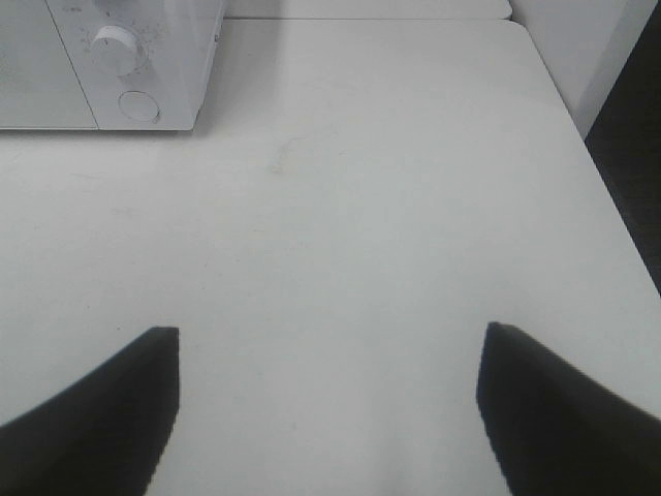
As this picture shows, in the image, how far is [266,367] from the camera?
36.7 centimetres

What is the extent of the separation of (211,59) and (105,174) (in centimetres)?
18.1

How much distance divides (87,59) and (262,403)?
0.327 metres

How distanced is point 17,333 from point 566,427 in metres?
0.408

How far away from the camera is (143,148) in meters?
0.517

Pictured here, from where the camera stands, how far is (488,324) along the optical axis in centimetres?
39.0

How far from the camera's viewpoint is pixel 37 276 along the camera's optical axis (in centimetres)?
41.8

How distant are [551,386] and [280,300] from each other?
12.79 inches

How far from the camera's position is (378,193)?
47.9 centimetres

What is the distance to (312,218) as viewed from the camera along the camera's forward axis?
45.8cm

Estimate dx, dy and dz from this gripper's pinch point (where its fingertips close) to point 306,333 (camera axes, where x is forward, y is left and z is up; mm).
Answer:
(264, 18, -48)

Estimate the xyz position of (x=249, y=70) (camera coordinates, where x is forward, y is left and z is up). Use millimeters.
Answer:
(603, 94, 183)

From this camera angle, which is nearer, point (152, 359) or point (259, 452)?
point (152, 359)

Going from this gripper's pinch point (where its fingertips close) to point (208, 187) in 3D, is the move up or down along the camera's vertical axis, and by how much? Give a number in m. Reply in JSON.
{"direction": "up", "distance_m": 0.069}

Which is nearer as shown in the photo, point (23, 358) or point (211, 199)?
point (23, 358)

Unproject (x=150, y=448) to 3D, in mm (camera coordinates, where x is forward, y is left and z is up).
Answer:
(101, 35, -43)

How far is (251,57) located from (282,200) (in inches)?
9.39

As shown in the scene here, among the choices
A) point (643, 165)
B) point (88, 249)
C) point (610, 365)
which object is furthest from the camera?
point (643, 165)

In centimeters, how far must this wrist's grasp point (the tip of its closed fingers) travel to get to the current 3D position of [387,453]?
24.0

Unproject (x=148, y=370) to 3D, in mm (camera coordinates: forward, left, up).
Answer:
(99, 35, -27)

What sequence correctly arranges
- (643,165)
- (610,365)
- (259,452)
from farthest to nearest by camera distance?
(643,165) → (610,365) → (259,452)

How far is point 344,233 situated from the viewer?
44.8cm

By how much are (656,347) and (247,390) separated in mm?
297

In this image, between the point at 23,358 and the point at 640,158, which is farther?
the point at 640,158

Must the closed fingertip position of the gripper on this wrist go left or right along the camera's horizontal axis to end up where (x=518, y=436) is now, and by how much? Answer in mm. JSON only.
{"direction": "right", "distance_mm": 37}

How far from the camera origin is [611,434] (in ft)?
0.243

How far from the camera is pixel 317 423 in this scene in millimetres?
341
